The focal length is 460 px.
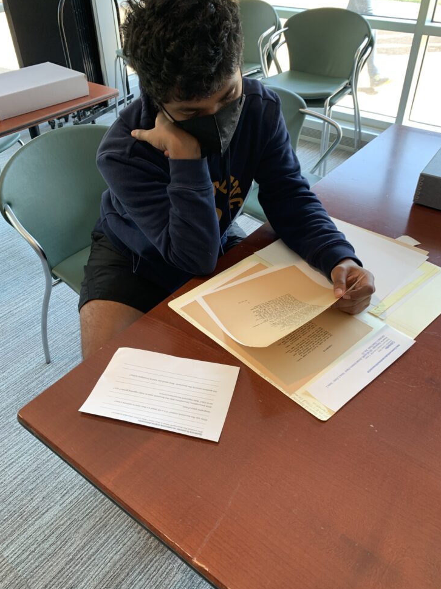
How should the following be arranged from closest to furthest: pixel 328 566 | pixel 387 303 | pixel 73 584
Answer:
1. pixel 328 566
2. pixel 387 303
3. pixel 73 584

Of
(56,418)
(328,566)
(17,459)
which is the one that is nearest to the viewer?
(328,566)

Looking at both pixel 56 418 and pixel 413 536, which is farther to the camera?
pixel 56 418

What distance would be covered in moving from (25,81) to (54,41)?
6.05 feet

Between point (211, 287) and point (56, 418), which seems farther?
point (211, 287)

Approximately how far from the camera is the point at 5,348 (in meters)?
1.85

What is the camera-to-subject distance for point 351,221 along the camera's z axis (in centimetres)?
116

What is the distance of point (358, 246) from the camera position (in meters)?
1.07

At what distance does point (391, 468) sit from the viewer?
0.64 m

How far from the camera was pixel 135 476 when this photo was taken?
64cm

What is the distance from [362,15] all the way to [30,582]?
11.4ft

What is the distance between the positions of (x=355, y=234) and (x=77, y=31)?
3311mm

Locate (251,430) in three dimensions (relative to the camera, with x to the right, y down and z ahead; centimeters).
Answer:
(5, 20, 69)

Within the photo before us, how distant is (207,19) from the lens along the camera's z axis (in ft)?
2.54

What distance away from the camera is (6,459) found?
4.86ft

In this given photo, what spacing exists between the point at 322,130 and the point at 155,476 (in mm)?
3068

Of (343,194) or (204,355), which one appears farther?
(343,194)

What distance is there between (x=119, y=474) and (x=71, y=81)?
6.24 ft

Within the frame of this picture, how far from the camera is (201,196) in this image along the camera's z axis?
94cm

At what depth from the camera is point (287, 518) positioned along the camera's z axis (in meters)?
0.59

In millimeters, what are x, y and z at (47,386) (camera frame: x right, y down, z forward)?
(-633, 334, 1681)

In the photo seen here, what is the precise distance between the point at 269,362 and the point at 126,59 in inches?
24.4

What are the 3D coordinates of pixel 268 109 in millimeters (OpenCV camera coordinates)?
(116, -449, 1119)
